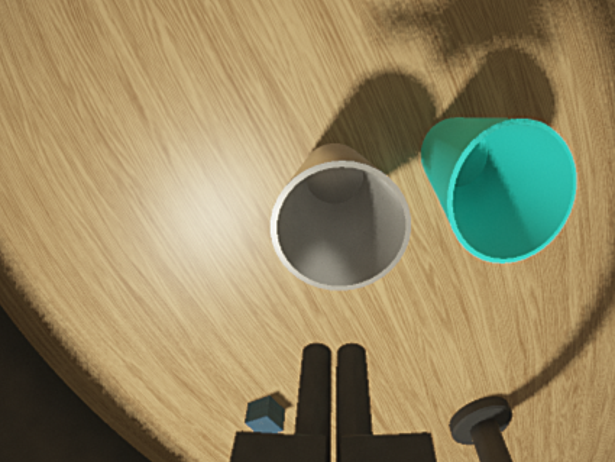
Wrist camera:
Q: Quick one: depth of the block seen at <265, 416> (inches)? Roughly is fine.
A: 15 in
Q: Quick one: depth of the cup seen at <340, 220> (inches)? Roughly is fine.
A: 11 in
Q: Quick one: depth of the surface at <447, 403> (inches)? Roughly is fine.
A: 16 in
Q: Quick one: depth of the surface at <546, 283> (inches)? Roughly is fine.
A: 13 in
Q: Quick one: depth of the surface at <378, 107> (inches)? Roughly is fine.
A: 11 in
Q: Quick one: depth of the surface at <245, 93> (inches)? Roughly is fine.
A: 11 in
